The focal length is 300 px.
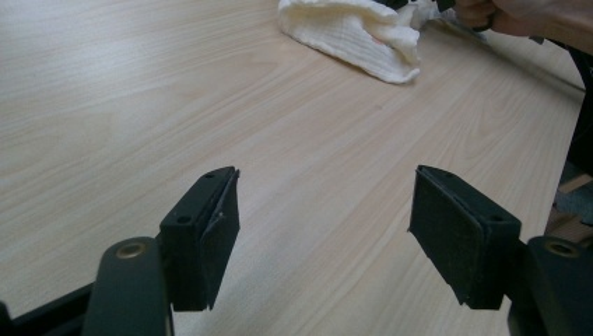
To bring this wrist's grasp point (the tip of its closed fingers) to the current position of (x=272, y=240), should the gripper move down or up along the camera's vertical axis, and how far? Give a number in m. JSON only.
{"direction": "down", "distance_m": 0.032}

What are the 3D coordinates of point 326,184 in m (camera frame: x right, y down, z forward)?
(0.019, 0.010, 0.198)

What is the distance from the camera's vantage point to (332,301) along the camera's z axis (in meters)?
0.155

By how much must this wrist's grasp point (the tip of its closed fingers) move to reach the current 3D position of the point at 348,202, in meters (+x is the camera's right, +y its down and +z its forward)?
(0.024, 0.014, 0.080)

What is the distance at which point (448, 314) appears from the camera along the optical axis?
0.544 feet

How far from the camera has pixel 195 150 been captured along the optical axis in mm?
189

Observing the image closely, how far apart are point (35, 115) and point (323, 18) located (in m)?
0.238

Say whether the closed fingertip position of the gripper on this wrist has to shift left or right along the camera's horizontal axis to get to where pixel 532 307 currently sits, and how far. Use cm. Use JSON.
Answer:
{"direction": "right", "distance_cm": 3.9}

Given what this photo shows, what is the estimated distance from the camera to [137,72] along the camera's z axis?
8.50 inches

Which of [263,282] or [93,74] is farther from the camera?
[93,74]

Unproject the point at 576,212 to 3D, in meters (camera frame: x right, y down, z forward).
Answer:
(1.132, 0.177, 1.218)

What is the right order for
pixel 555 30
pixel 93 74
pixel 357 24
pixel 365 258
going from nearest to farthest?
1. pixel 365 258
2. pixel 93 74
3. pixel 357 24
4. pixel 555 30

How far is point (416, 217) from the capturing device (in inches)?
4.13

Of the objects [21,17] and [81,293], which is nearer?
[81,293]

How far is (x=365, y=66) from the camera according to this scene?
0.926 ft

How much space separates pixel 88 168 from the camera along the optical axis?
165 millimetres

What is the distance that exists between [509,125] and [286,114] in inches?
8.73

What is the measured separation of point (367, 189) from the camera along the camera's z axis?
7.97 inches

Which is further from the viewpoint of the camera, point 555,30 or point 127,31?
point 555,30

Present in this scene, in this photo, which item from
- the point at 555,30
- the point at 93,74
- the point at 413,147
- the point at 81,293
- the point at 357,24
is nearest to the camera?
the point at 81,293

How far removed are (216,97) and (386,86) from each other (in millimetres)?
156

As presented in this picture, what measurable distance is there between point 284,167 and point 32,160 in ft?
0.453

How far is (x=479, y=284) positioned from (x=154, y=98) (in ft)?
0.680

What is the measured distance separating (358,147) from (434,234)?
5.44 inches

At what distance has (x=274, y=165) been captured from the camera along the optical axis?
0.645ft

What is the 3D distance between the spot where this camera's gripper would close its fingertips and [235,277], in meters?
0.072

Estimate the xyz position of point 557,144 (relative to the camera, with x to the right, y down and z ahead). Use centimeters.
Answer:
(25.0, -2.2, 28.9)
